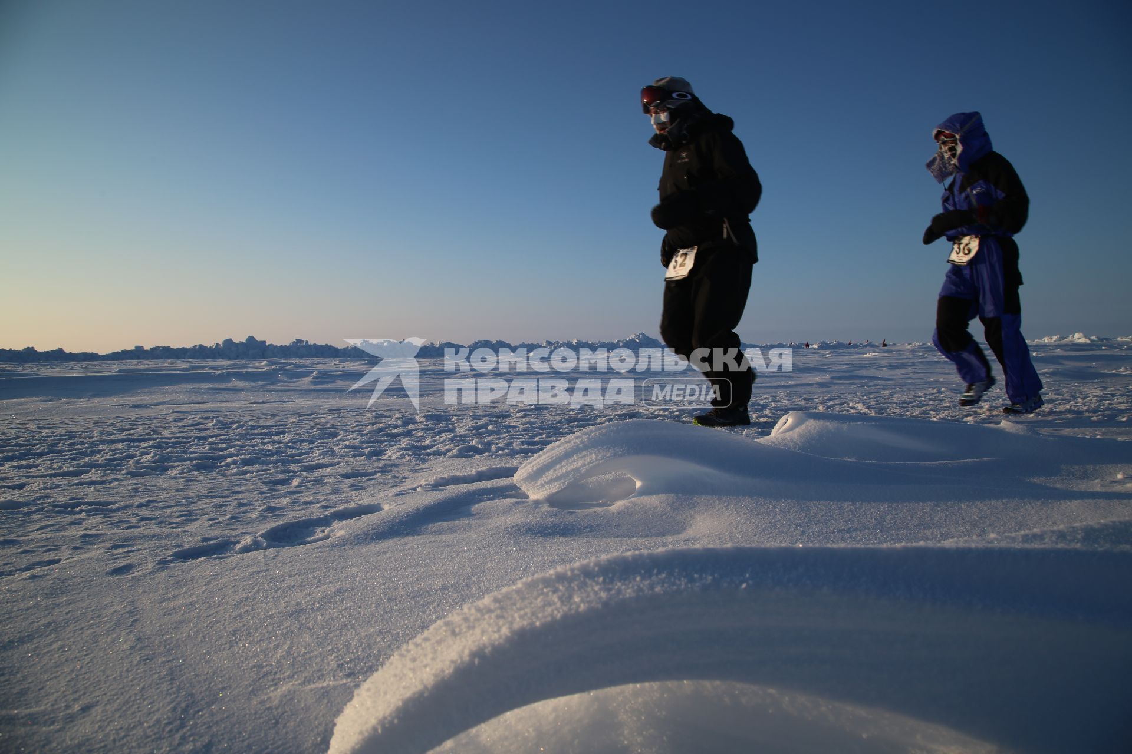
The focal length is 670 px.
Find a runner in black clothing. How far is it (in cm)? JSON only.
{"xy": [706, 242], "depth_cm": 342.1}
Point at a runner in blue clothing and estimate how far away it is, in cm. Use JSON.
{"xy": [980, 263], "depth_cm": 372.1}
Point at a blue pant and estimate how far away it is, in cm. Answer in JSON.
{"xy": [995, 317], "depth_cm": 371.5}
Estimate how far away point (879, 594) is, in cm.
109.0
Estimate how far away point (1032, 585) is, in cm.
111.5
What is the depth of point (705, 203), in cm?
328.0
